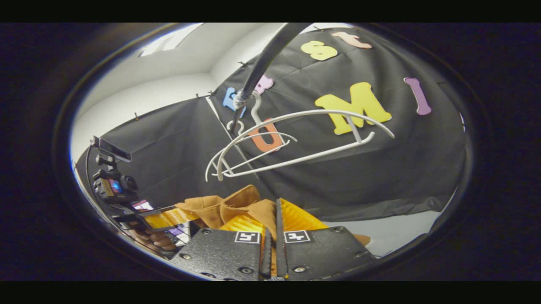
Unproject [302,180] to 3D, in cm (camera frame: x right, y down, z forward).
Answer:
(29.5, 14.6, 111.5)

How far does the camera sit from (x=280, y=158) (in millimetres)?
1097

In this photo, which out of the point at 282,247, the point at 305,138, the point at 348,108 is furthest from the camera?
the point at 305,138

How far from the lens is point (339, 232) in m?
0.071

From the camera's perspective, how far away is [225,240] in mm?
71

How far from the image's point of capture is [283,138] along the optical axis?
3.259ft

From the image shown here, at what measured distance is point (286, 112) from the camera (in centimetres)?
90.4

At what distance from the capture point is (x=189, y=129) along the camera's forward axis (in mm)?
1022

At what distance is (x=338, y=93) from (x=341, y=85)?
68 millimetres

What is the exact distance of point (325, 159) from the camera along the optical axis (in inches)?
38.02

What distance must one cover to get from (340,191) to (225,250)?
1.197m

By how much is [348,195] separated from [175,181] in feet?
5.220

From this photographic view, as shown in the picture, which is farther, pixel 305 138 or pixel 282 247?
pixel 305 138

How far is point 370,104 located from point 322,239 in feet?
2.832

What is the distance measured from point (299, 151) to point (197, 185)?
958 millimetres

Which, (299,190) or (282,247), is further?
(299,190)

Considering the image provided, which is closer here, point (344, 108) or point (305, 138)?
point (344, 108)

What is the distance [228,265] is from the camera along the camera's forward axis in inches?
1.96

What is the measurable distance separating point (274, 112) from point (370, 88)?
0.693 m

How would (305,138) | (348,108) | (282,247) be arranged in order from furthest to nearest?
(305,138) → (348,108) → (282,247)

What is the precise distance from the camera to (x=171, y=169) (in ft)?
3.581

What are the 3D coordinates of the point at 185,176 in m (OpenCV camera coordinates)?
(-0.755, 0.121, 1.138)

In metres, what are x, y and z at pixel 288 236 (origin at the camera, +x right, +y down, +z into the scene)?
(0.013, 0.049, 0.074)
